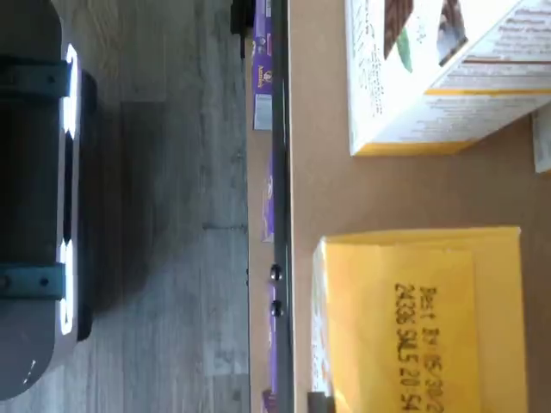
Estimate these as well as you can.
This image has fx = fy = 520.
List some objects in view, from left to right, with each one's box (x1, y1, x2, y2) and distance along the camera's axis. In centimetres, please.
purple box: [252, 0, 273, 131]; 72.4 cm
purple box: [262, 156, 274, 243]; 76.2 cm
white and yellow box: [346, 0, 551, 155]; 15.5 cm

